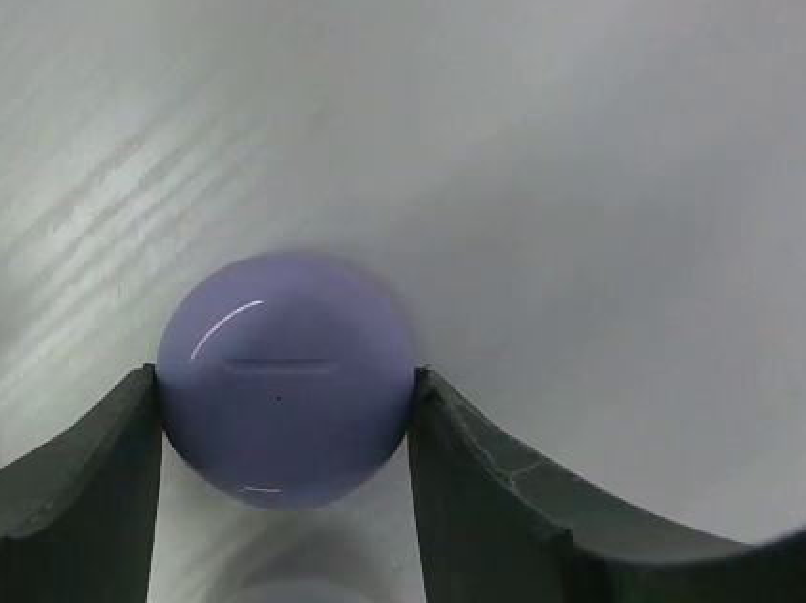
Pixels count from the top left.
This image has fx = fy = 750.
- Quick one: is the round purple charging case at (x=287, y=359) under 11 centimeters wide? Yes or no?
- yes
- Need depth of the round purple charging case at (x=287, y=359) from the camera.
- 13.2 centimeters
